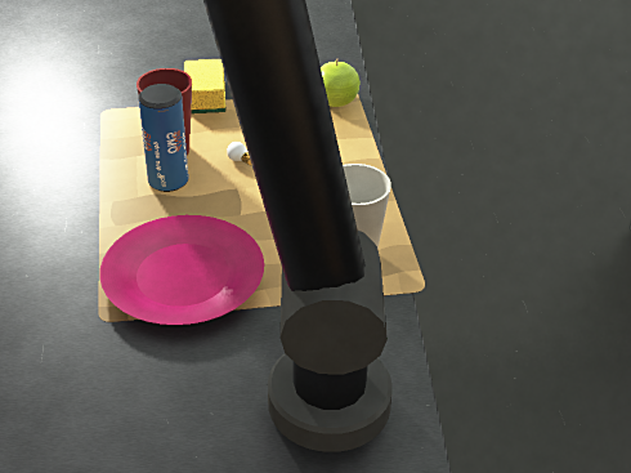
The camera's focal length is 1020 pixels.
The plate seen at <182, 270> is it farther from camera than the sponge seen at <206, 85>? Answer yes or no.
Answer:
no
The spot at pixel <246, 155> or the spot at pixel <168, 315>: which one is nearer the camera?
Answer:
the spot at pixel <168, 315>
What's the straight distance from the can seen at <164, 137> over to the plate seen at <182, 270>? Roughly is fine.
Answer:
approx. 0.2 m
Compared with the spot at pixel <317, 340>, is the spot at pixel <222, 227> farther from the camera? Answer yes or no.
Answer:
yes
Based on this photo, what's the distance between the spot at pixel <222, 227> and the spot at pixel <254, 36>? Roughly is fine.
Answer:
approx. 0.5 m
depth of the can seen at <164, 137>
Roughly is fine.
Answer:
approx. 1.2 m
